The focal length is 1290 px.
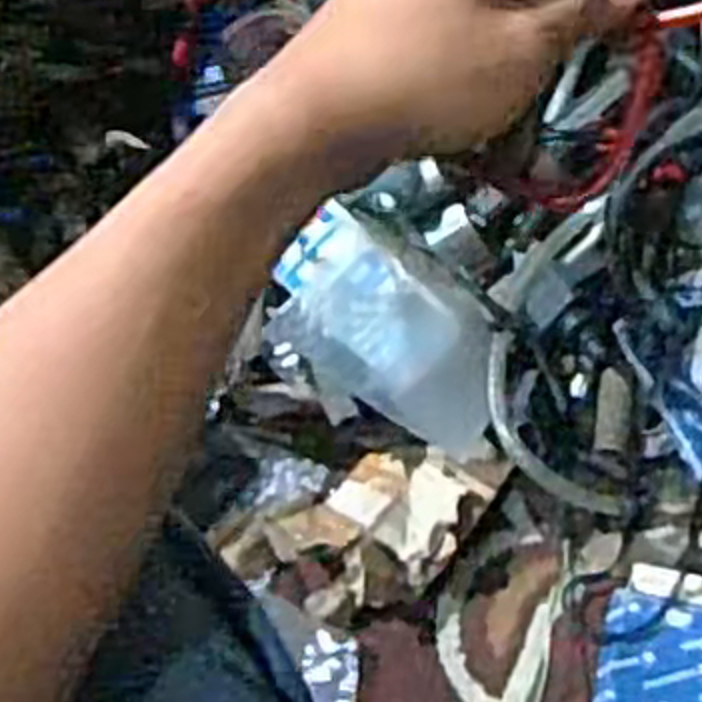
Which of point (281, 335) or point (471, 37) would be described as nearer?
point (471, 37)

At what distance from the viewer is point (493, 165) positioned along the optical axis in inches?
29.65

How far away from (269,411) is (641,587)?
0.814 feet

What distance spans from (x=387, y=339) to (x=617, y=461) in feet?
0.507

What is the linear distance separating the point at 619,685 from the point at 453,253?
0.867 feet

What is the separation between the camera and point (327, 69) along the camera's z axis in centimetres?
36.0

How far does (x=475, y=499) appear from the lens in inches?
29.68

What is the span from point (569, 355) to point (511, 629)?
16.4 cm

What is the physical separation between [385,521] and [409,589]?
0.041 meters

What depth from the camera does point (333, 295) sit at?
73.6 centimetres

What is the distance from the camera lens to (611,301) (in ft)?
2.426

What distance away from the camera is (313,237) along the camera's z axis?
734 millimetres

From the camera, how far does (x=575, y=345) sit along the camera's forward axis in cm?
74.7

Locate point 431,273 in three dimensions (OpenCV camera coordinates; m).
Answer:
(0.047, -0.045, 0.746)

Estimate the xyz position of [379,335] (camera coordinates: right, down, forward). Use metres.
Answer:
(0.017, -0.009, 0.742)

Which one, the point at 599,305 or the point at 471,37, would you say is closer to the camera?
the point at 471,37

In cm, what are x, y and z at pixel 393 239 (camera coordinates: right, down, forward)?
(2.5, -6.5, 74.3)

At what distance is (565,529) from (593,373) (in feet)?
0.314

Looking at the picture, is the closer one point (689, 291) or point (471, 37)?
point (471, 37)

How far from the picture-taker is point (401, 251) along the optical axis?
0.744 metres

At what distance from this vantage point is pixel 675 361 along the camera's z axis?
2.389 ft
